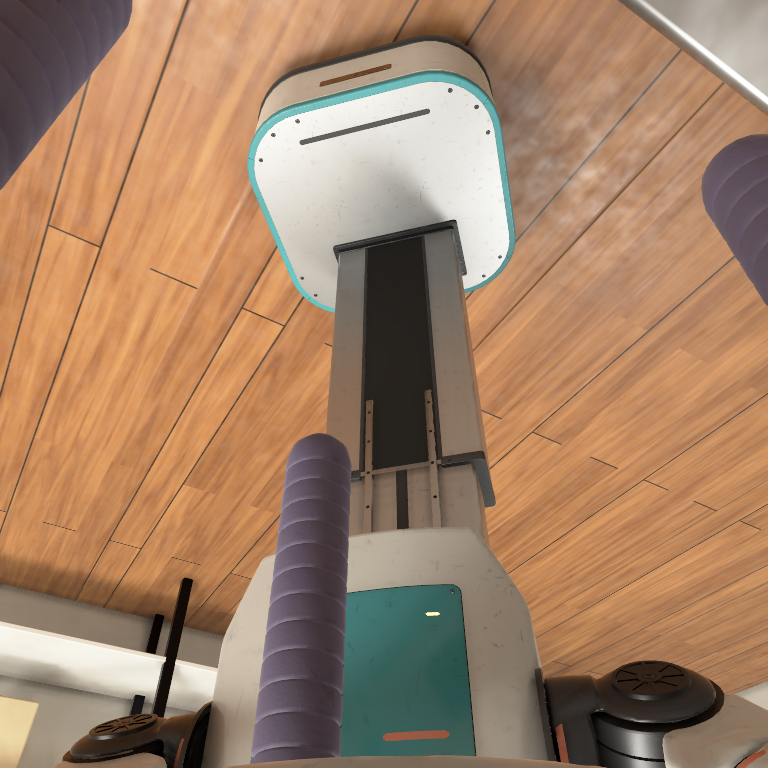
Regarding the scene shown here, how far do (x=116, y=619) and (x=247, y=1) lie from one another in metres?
2.773

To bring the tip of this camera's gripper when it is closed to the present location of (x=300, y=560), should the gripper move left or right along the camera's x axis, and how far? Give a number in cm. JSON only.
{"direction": "left", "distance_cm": 1.9}

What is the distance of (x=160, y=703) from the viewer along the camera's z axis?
2.587 m

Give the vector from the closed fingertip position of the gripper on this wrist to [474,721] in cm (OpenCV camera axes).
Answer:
(7.2, 30.5, 41.3)

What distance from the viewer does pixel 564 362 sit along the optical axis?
204.0 cm

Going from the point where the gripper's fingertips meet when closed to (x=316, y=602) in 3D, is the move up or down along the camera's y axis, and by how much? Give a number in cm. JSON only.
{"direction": "down", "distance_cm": 7.6}

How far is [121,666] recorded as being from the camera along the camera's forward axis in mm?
2724

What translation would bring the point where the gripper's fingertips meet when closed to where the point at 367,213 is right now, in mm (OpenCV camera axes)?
(-35, -318, 1245)

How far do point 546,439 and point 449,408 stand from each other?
4.381ft

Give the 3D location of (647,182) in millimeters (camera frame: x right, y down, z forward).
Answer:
(630, -482, 1618)

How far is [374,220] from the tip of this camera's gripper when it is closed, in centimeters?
129.4

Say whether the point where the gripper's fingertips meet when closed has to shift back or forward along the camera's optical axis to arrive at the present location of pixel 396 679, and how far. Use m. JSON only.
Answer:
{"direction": "forward", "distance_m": 0.441}

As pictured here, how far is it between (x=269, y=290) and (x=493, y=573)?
52.84 inches

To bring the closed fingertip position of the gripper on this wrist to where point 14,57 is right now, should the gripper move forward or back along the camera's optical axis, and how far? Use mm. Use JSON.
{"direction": "back", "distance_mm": 69}

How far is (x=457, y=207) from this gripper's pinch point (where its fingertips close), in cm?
128.7

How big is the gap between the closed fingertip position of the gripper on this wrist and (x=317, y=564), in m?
0.072

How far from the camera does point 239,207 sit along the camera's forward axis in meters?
1.664

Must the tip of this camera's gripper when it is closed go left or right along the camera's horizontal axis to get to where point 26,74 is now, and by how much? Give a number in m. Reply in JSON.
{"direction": "left", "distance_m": 0.038}

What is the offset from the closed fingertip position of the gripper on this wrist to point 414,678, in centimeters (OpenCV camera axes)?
(2.5, 28.1, 43.9)

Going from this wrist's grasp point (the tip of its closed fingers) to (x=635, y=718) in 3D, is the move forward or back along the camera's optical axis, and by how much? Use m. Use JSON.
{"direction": "forward", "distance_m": 0.378}
